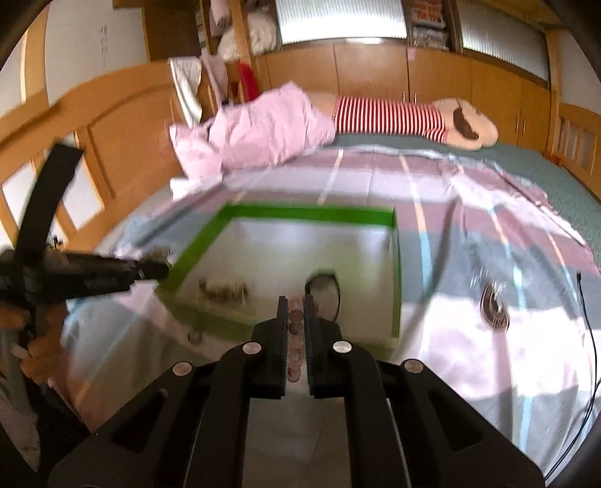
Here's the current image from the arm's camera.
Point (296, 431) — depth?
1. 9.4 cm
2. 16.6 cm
2
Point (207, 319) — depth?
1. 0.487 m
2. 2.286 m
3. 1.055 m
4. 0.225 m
4
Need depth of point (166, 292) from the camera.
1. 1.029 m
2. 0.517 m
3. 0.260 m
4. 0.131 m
3
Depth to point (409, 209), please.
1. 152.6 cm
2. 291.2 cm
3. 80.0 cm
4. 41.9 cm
4
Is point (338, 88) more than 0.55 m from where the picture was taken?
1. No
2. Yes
2
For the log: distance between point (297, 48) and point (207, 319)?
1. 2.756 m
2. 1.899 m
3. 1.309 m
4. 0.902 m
3
